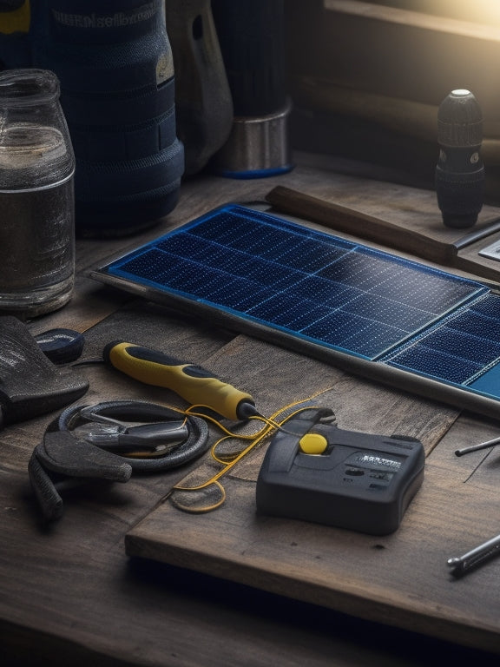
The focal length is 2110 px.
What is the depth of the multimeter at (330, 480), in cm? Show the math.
Opposite edges: (263, 458), (420, 486)
Actual size parallel to the image plane: about 10.1 cm
Size in the image = sqrt((420 - 263)^2 + (486 - 458)^2) = 159 px
Distance = focal length * actual size / size in the image = 2110 * 10.1 / 159 = 134.0 cm
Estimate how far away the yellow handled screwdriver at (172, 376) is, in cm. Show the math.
Opposite edges: (106, 345), (260, 414)
Actual size parallel to the image plane: about 11.6 cm
Size in the image = sqrt((260 - 106)^2 + (414 - 345)^2) = 169 px
Distance = focal length * actual size / size in the image = 2110 * 11.6 / 169 = 144.8 cm
